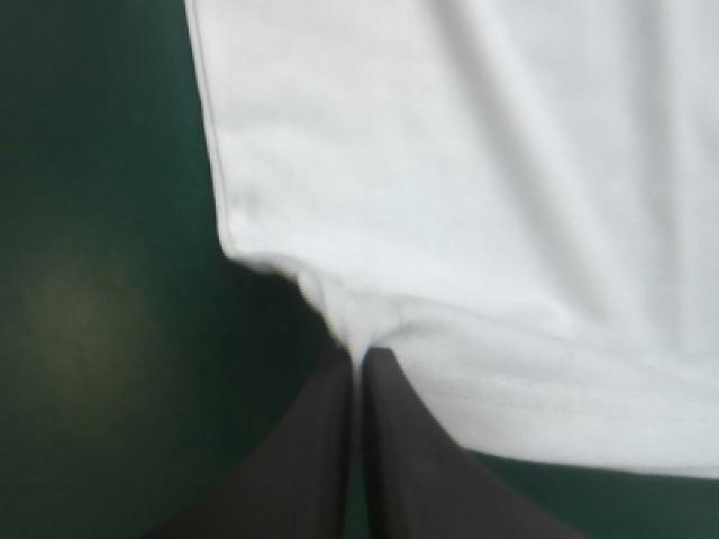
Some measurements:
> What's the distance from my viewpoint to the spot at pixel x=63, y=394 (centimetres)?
Approximately 18.4 cm.
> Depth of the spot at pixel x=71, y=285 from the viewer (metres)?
Roughly 0.180 m from the viewpoint.
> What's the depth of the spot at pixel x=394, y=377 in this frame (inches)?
About 4.0 in from the camera.
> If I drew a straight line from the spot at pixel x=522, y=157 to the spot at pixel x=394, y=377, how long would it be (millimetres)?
109 mm or so.
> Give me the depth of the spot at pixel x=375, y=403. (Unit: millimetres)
92 mm or so.
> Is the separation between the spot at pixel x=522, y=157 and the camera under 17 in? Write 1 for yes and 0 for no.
1
